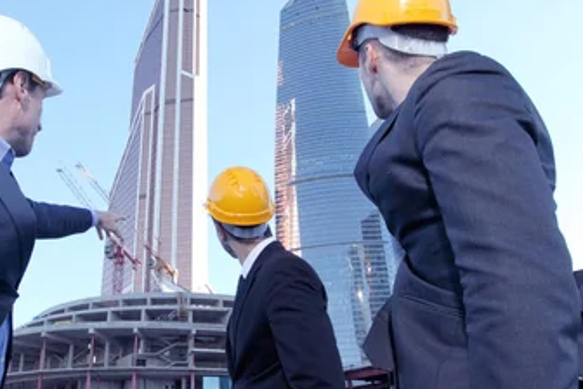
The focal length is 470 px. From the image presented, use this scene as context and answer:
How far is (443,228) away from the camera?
1290 millimetres

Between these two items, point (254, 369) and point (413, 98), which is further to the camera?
point (254, 369)

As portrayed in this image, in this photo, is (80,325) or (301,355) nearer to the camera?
(301,355)

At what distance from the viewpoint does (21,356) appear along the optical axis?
47710mm

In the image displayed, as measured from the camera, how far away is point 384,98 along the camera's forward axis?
1.66 m

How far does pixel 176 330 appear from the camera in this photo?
45.1 meters

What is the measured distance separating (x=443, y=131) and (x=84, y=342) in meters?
52.7

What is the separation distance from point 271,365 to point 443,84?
151 centimetres

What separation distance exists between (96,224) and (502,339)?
2514mm

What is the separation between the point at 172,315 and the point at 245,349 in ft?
173

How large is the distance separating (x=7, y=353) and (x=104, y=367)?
47.4 m

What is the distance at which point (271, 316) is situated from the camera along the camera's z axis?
2109mm

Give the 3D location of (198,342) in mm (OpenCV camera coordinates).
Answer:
(-10076, 15920, 48712)

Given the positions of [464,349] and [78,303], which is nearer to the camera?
[464,349]

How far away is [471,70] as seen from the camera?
1266mm

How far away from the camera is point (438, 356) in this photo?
3.89 feet

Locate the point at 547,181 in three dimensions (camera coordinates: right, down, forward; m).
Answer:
(0.59, -0.03, 1.19)

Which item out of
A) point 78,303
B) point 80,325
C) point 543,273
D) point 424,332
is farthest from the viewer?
point 78,303

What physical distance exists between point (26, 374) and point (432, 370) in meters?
52.2

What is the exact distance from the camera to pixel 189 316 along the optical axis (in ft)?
166

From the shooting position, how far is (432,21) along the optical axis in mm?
1657

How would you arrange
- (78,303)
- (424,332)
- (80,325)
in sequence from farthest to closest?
(78,303) > (80,325) > (424,332)

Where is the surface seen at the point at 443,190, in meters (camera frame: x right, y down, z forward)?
(0.34, -0.01, 1.14)
